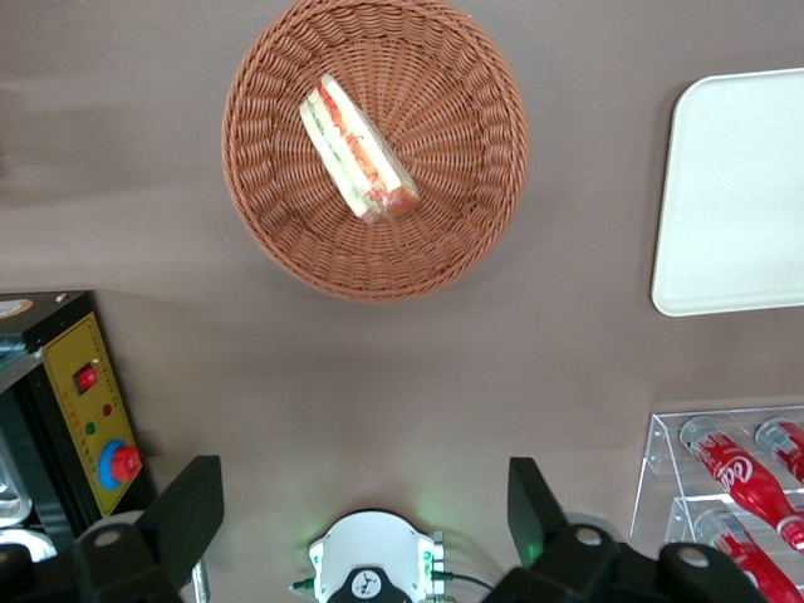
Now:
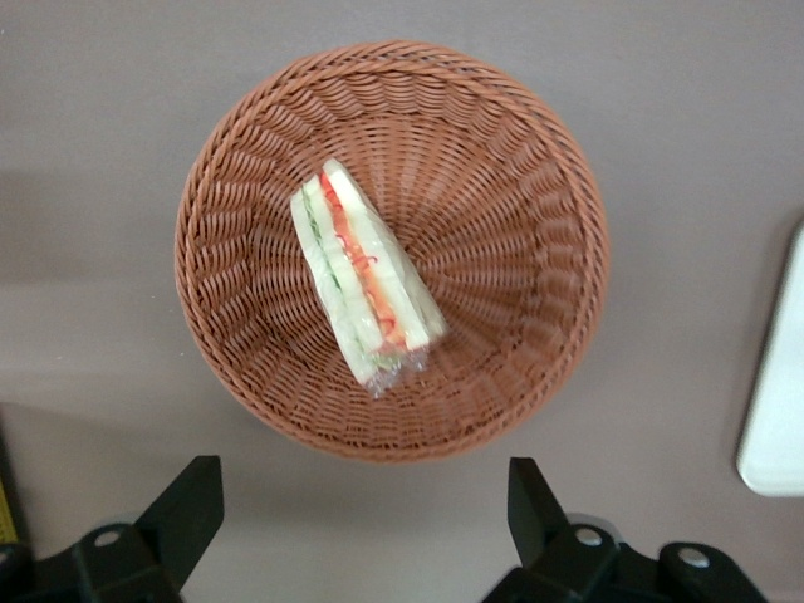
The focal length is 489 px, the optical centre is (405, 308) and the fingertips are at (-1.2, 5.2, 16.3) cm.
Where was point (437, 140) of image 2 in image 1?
[401, 55]
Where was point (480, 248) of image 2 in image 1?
[439, 134]
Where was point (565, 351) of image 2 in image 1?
[504, 204]
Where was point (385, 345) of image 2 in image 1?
[373, 190]
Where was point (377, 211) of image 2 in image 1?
[362, 111]
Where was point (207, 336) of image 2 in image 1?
[249, 212]
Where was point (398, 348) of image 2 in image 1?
[382, 191]
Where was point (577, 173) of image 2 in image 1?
[498, 68]
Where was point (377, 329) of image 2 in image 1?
[367, 181]
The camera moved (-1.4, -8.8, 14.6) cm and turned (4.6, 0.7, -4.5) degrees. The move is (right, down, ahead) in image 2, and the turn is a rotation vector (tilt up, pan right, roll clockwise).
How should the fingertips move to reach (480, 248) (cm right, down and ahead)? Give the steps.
Same point in image 1: (439, 134)
Lens distortion: small
Without the rotation = (439, 134) rotated by (-4.6, -0.7, 4.5) degrees = (444, 180)
Parallax in y = 180 − 248 = -68 px
Pixels from centre = 180 − 308 = -128 px
Depth = (focal length × move down − pixels from centre × move ahead) / parallax = (489 × (-8.8) − (-128) × 14.6) / (-68) = (-4303.2 − (-1868.8)) / (-68) = -2434.4 / (-68) = 35.8 cm
Right of the camera = (x − centre x) × depth / focal length = (480 − 405) × 35.8 / 489 = 5.5 cm
Down from the camera = (y − centre y) × depth / focal length = (248 − 308) × 35.8 / 489 = -4.4 cm
Offset = (right, down, depth) − fingertips = (5.5, -4.4, 35.8) − (-1.2, 5.2, 16.3) = (6.7, -9.6, 19.5) cm
Between the fingers? no
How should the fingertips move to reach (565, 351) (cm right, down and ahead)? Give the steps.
Same point in image 1: (504, 204)
Lens distortion: small
Without the rotation = (504, 204) rotated by (-4.6, -0.7, 4.5) degrees = (503, 252)
Parallax in y = 252 − 351 = -99 px
Pixels from centre = 252 − 308 = -56 px
Depth = (focal length × move down − pixels from centre × move ahead) / parallax = (489 × (-8.8) − (-56) × 14.6) / (-99) = (-4303.2 − (-817.6)) / (-99) = -3485.6 / (-99) = 35.2 cm
Right of the camera = (x − centre x) × depth / focal length = (565 − 405) × 35.2 / 489 = 11.5 cm
Down from the camera = (y − centre y) × depth / focal length = (351 − 308) × 35.2 / 489 = 3.1 cm
Offset = (right, down, depth) − fingertips = (11.5, 3.1, 35.2) − (-1.2, 5.2, 16.3) = (12.7, -2.1, 18.9) cm
Between the fingers? no
